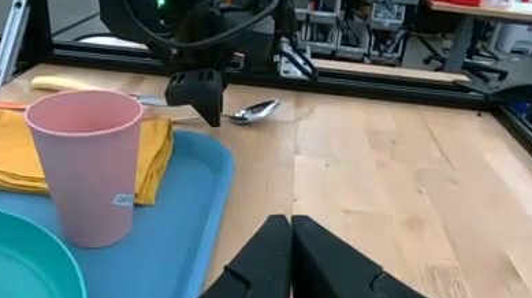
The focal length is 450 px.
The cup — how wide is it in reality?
6.3 cm
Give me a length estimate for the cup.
12.2 cm
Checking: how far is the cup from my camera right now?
35.1 cm
